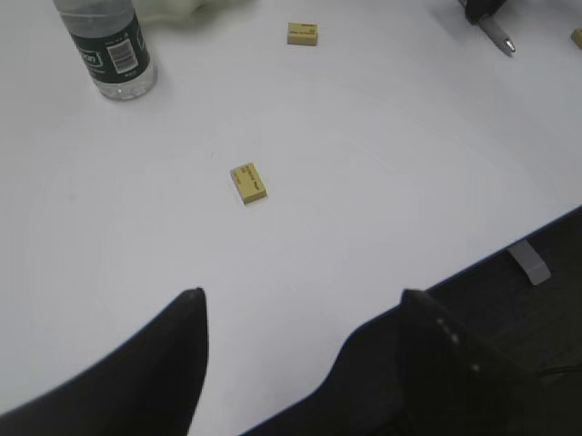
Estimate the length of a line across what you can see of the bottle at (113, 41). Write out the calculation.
Actual size: about 5.5 cm
Endpoints: (80, 54), (141, 31)
Size in pixels = sqrt((141 - 80)^2 + (54 - 31)^2) = 65 px
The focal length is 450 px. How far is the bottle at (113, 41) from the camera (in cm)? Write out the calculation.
Depth = focal length * actual size / size in pixels = 450 * 5.5 / 65 = 38.1 cm
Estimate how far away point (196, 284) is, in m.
0.35
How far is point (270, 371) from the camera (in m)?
0.32
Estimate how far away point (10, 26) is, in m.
0.49
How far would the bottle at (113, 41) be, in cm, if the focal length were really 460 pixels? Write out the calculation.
Depth = focal length * actual size / size in pixels = 460 * 5.5 / 65 = 38.9 cm
